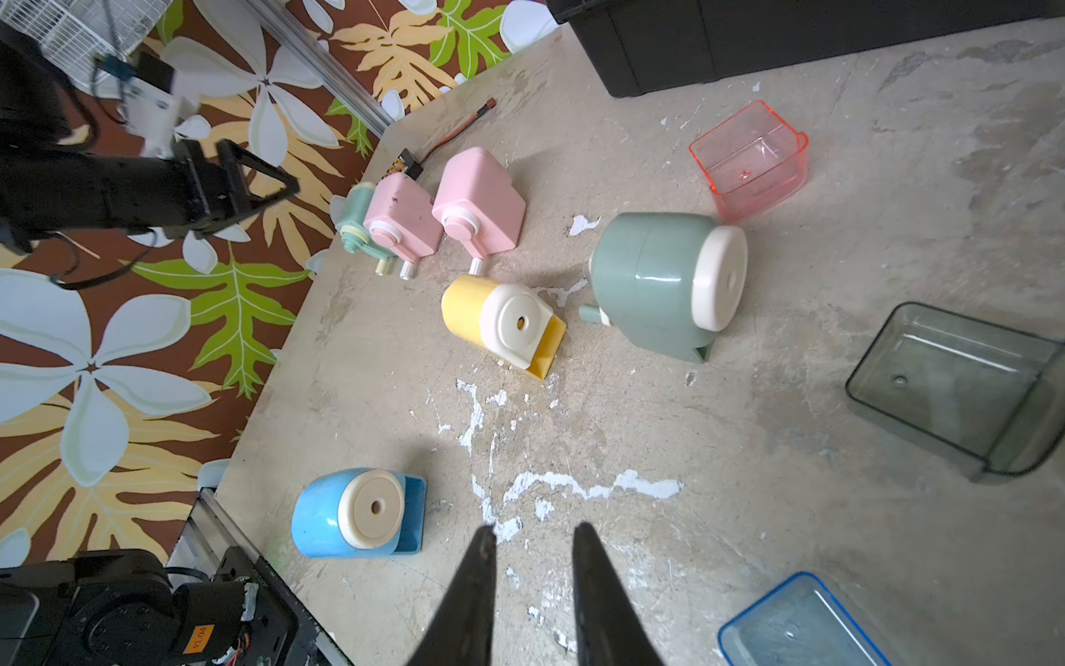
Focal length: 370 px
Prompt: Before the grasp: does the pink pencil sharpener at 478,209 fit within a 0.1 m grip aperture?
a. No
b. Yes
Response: b

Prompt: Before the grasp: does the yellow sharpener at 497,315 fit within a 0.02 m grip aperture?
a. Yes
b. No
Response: b

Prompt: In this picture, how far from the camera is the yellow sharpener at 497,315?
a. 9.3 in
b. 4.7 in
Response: a

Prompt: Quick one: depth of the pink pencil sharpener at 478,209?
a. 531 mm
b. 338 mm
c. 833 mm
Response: b

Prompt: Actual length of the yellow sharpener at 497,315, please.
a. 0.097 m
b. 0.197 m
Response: a

